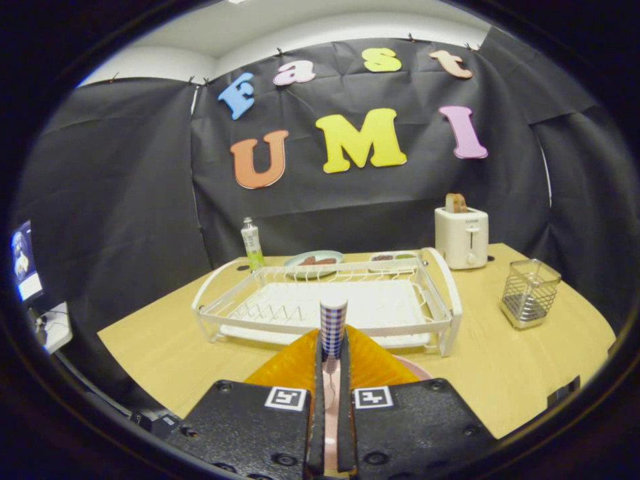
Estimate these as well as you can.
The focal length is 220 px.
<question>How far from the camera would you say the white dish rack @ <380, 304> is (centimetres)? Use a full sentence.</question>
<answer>Looking through the camera, the white dish rack @ <380, 304> is about 39 centimeters away.</answer>
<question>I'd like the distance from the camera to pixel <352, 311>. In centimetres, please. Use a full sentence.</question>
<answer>Pixel <352, 311> sits 39 centimeters from the camera.</answer>
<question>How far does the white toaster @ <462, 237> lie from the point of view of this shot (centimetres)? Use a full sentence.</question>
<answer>Measured from the camera, the white toaster @ <462, 237> is 46 centimeters away.</answer>
